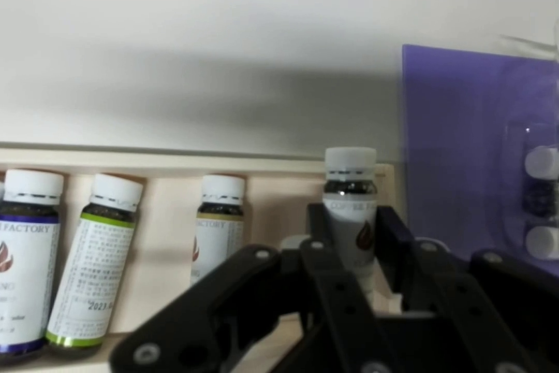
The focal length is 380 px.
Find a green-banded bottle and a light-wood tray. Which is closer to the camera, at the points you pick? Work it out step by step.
Green-banded bottle: at (92, 274), depth ≈ 16.8 cm
Light-wood tray: at (157, 159), depth ≈ 19.2 cm
Depths: 16.8 < 19.2
Answer: green-banded bottle
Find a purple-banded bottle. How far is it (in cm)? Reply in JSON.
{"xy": [23, 269], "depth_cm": 16.2}
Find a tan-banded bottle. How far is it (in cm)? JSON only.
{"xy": [217, 240], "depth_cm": 18.4}
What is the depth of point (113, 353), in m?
0.08
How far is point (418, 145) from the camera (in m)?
0.24
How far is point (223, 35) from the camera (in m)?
0.21
